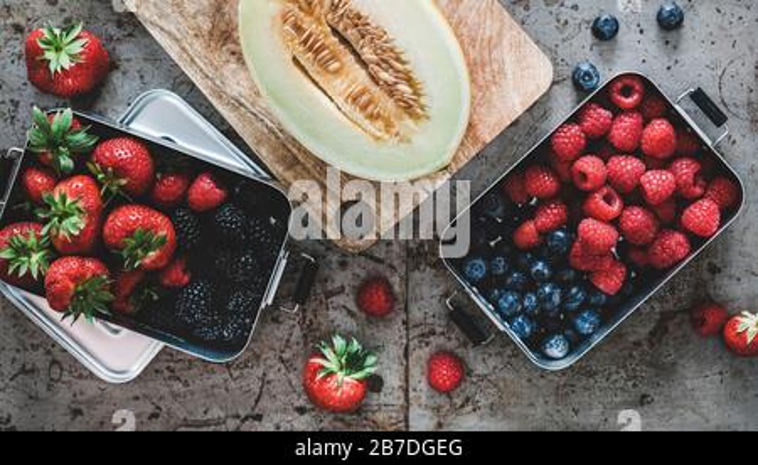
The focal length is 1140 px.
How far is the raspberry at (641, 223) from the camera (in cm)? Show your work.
Opposite edges: (618, 224), (658, 224)
True size ≈ 2.3 cm
Apparent size = 658 − 618 = 40 px
Distance = focal length × true size / apparent size = 1140 × 2.3 / 40 = 65.5 cm
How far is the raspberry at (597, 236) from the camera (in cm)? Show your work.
Opposite edges: (576, 236), (619, 236)
True size ≈ 2.4 cm
Apparent size = 619 − 576 = 43 px
Distance = focal length × true size / apparent size = 1140 × 2.4 / 43 = 63.6 cm
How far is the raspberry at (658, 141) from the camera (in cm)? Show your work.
Opposite edges: (658, 117), (658, 159)
True size ≈ 2.4 cm
Apparent size = 159 − 117 = 42 px
Distance = focal length × true size / apparent size = 1140 × 2.4 / 42 = 65.1 cm
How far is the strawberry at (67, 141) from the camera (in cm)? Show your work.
Opposite edges: (33, 106), (82, 154)
True size ≈ 3.8 cm
Apparent size = √((82 − 33)² + (154 − 106)²) = 69 px
Distance = focal length × true size / apparent size = 1140 × 3.8 / 69 = 62.8 cm
